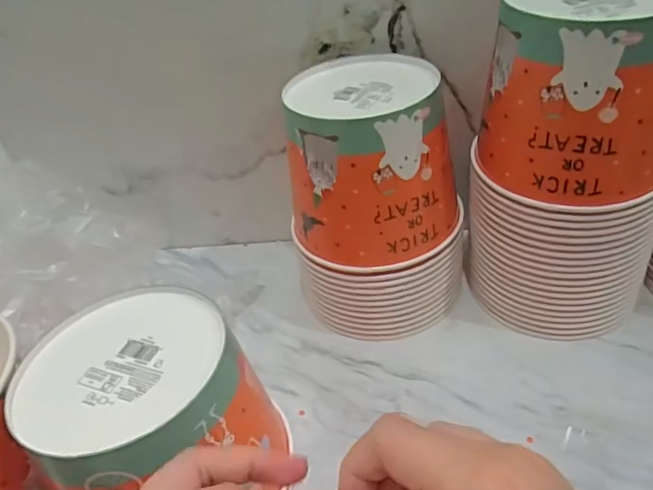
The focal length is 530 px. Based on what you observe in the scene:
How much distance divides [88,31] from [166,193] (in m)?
0.25

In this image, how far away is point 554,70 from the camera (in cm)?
34.8

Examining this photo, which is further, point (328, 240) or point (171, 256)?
point (171, 256)

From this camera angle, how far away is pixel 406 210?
43.2 centimetres

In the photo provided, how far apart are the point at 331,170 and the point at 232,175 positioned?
0.22 metres

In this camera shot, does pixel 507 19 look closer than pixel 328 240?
Yes

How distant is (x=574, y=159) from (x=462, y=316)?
0.660ft

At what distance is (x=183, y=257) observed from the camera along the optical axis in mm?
645

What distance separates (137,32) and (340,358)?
1.683 ft

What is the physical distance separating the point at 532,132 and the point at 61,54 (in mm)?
554

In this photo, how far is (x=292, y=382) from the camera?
1.579ft

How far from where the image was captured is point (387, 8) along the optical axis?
0.48 meters

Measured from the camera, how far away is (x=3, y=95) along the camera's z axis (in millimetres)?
583

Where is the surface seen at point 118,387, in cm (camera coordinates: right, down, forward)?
(-12.6, 8.7, 33.5)

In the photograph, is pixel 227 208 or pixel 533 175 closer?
pixel 533 175

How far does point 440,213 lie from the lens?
0.45 meters

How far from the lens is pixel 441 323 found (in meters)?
0.52

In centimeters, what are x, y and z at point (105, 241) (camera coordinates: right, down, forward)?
(-18.6, -0.3, 46.7)

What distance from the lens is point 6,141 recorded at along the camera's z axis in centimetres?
58.4

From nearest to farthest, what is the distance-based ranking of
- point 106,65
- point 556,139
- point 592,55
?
point 592,55, point 556,139, point 106,65

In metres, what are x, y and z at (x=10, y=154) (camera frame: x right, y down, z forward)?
(-0.331, -0.096, 0.589)

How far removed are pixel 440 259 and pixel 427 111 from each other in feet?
0.46

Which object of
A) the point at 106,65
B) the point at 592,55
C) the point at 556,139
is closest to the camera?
the point at 592,55
